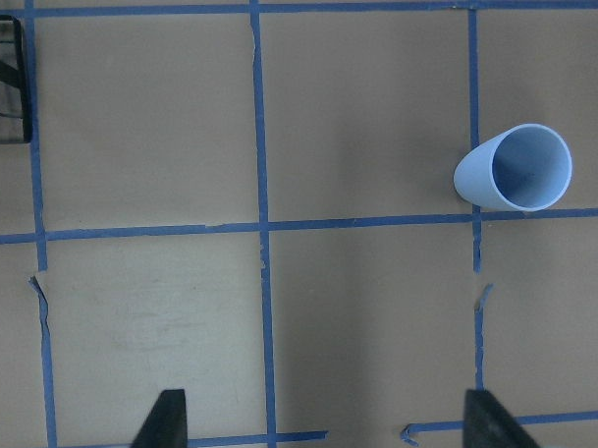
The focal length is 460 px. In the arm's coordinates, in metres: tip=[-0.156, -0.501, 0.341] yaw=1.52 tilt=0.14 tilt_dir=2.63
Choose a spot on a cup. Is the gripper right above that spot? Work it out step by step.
Cup: at (517, 171)
Where the gripper would land: (281, 293)
Offset right in the picture: about 0.251 m
Offset up in the picture: about 0.128 m
Picture right, in the arm's axes = (cos(yaw), sin(yaw)) = (cos(1.52), sin(1.52)) = (0.051, 0.999)
Picture up, in the arm's axes = (-sin(yaw), cos(yaw)) = (-0.999, 0.051)
Move = offset right * picture right + offset up * picture up = 0.251 * (0.051, 0.999) + 0.128 * (-0.999, 0.051) = (-0.115, 0.257) m
Goal = tip + move = (-0.156, -0.501) + (-0.115, 0.257) = (-0.271, -0.244) m
Length of the move = sqrt((-0.115)^2 + 0.257^2) = 0.282 m
Lined up (within 0.02 m)? 0.282 >= 0.02, so no
